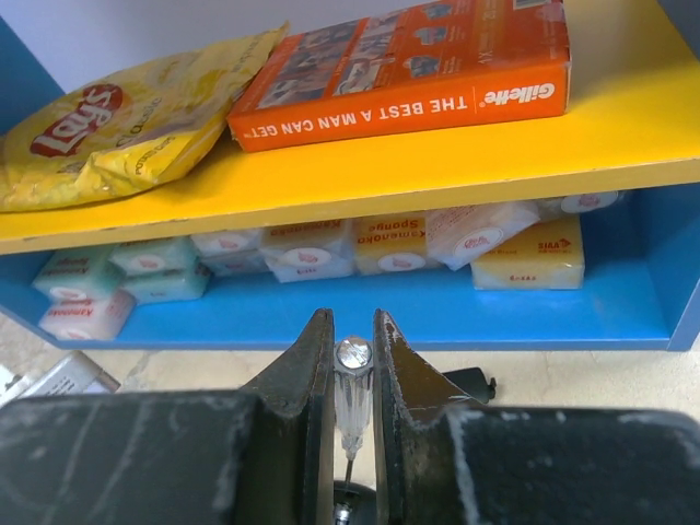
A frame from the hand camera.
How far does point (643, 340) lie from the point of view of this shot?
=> 10 in.
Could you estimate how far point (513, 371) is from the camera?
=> 11 in.
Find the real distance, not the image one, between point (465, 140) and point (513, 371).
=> 6 in.
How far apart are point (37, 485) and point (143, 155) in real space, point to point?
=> 9 in.
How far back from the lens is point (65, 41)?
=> 18 in.
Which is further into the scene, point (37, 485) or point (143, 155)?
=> Point (143, 155).
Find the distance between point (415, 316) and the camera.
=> 12 in.
